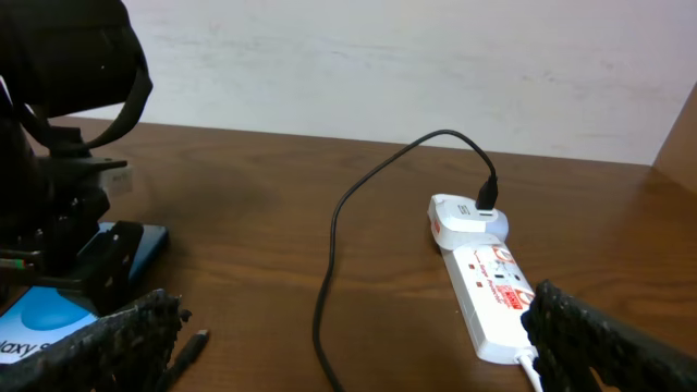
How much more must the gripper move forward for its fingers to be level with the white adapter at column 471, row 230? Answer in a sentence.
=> Moving straight along its axis, the tool tip reaches the level of the white adapter at column 471, row 230 after 22.7cm.
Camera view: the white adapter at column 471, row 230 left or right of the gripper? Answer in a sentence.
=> In the photo, the white adapter at column 471, row 230 is found to the right of the gripper.
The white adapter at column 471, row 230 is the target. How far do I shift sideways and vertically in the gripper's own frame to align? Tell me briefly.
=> You'd move 12.1cm to the right and 10.3cm down.
